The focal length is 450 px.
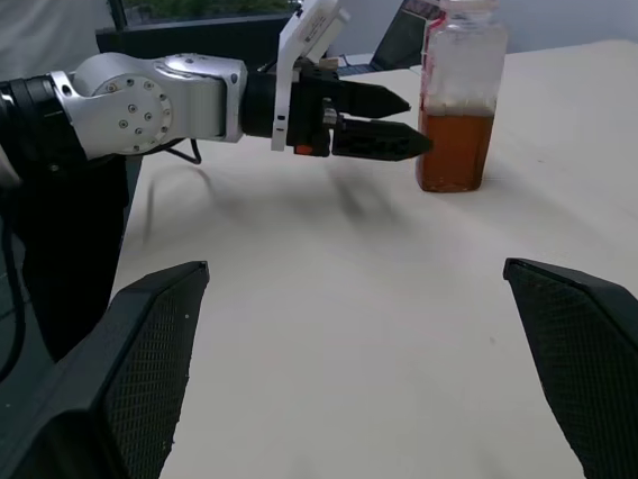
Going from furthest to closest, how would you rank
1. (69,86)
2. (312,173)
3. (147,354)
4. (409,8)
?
1. (409,8)
2. (312,173)
3. (69,86)
4. (147,354)

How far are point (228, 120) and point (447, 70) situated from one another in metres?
0.172

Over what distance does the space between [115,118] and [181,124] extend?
47 mm

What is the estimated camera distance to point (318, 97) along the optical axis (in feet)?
1.095

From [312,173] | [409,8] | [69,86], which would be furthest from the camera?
[409,8]

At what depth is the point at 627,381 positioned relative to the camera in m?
0.065

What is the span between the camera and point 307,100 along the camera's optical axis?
332 millimetres

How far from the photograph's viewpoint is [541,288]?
90 mm

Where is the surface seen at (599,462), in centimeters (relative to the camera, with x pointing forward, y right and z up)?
(7.2, 4.5, -3.6)

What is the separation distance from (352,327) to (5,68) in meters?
0.710

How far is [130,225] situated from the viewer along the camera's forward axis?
378mm

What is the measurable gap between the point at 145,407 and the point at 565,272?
0.080 meters

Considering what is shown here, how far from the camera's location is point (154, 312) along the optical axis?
7.3 cm

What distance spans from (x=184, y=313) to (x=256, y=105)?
274mm

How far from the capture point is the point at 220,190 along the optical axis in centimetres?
41.8

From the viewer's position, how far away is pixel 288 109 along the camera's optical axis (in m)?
0.322

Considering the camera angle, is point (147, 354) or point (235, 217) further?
point (235, 217)

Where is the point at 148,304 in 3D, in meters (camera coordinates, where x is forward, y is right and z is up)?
(0.073, -0.028, -0.011)

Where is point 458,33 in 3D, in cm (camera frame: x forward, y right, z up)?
(32.6, 10.4, 15.3)

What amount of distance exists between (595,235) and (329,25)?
250 mm

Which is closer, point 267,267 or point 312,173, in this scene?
point 267,267

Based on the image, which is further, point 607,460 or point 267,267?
point 267,267

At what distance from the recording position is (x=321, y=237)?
347 mm
